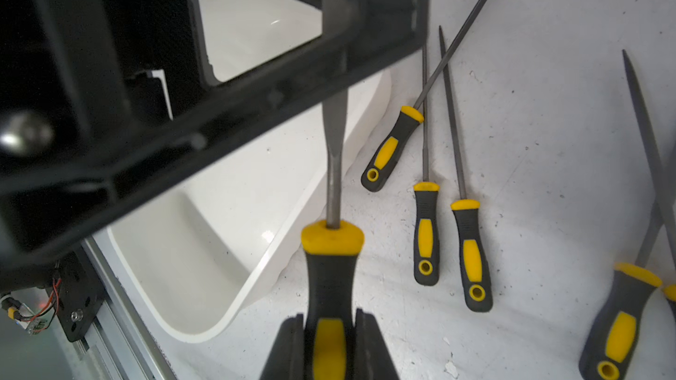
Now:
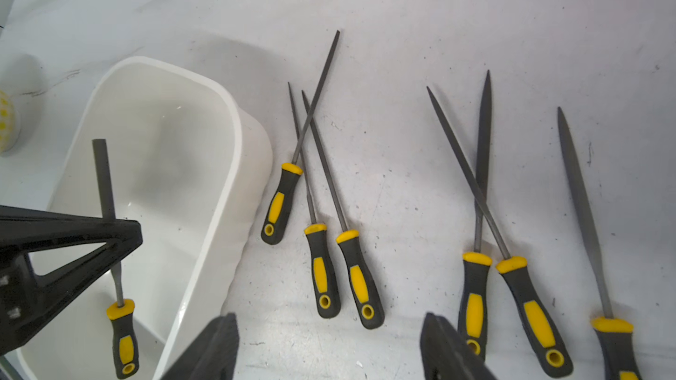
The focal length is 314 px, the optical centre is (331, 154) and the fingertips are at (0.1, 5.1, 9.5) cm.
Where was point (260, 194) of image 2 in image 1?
[368, 133]
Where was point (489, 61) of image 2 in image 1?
out of view
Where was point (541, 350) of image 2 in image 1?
out of view
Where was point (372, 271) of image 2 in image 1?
[486, 250]
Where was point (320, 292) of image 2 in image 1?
[421, 256]
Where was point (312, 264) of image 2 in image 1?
[416, 224]
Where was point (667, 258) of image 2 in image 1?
out of view
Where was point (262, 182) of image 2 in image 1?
[374, 121]
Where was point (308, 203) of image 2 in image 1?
[423, 157]
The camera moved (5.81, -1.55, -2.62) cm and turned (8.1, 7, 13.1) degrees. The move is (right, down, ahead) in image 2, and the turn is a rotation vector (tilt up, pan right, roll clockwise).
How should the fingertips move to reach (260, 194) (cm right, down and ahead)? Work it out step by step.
In image 1: (368, 133)
Lens distortion: small
Corrected for the turn = (368, 133) rotated by (-8.1, -7, -13.1) degrees = (329, 174)
Disparity in x = 329 - 260 = 69 px
Pixels from centre = 329 - 331 = -2 px
Depth = (focal length × move right - pixels from centre × move ahead) / disparity = (314 × 5.81 - (-2) × (-2.62)) / 69 = (1824.34 - 5.24) / 69 = 1819.1 / 69 = 26.4 cm
Right of the camera ≈ -5.9 cm
Down from the camera ≈ 3.1 cm
From the fingertips = (right, down, depth) - fingertips = (-5.9, 3.1, 26.4) - (0.1, 5.1, 9.5) = (-6.0, -2.0, 16.9) cm
Between the fingers? no
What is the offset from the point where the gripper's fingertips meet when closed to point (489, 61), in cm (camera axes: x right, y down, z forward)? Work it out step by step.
In image 1: out of view, so can't triangulate
Depth by eye ≈ 22.9 cm
Right of the camera ≈ 11.6 cm
Down from the camera ≈ -6.3 cm
From the fingertips = (right, down, depth) - fingertips = (11.6, -6.3, 22.9) - (0.1, 5.1, 9.5) = (11.5, -11.4, 13.4) cm
Between the fingers? no
